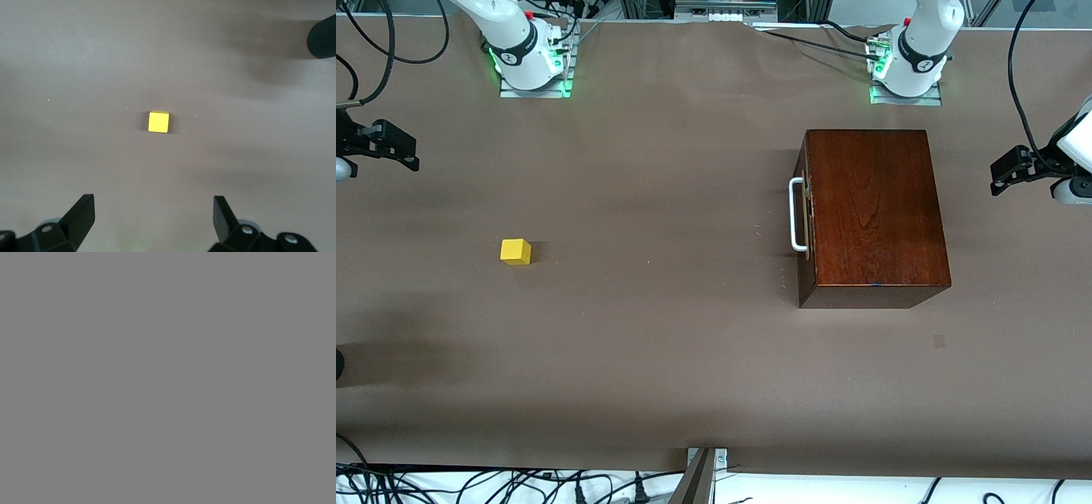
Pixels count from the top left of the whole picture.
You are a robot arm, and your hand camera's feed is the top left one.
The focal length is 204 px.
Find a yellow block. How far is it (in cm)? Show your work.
Pixel: (158, 122)
Endpoints: (148, 121), (169, 122)
Size in pixels = sqrt((169 - 148)^2 + (122 - 121)^2) = 21 px
Real size ≈ 5.4 cm
Distance from the camera = focal length * real size / size in pixels = 204 * 5.4 / 21 = 52.5 cm
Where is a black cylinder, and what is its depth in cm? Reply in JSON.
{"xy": [323, 36], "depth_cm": 46.9}
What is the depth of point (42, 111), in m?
0.566
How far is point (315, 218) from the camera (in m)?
0.625
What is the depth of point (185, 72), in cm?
54.5
